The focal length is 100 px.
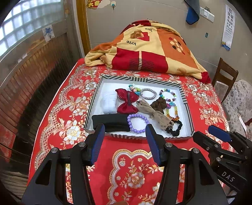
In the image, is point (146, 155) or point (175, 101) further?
point (175, 101)

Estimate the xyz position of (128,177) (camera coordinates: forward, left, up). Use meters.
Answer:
(0.199, -0.009, -0.193)

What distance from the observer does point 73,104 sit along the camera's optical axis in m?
0.330

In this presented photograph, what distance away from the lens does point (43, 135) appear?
0.246m

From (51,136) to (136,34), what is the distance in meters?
0.686

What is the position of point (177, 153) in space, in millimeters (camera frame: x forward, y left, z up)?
(64, -44, -41)

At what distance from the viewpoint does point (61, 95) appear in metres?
0.357

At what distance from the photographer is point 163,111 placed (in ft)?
0.994

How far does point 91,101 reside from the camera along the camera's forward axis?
29.9 centimetres

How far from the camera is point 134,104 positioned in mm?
332

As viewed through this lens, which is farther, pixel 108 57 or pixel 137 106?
pixel 108 57

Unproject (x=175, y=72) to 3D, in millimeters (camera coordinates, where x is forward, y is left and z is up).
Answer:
(433, -261, 157)

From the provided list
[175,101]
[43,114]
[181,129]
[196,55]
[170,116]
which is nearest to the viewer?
[181,129]

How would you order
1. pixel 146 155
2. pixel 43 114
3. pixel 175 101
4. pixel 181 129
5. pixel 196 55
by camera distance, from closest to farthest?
pixel 146 155 → pixel 181 129 → pixel 175 101 → pixel 43 114 → pixel 196 55

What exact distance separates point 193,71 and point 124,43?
417 millimetres

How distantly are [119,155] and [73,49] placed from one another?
29.03 inches

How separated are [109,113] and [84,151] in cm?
21.0

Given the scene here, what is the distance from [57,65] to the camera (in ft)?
1.502

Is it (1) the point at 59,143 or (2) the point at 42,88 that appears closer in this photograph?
(1) the point at 59,143

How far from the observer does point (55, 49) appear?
39.4cm

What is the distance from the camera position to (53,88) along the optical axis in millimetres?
457

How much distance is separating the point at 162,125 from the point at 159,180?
16.2 cm

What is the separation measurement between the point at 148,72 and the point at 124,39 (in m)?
0.241
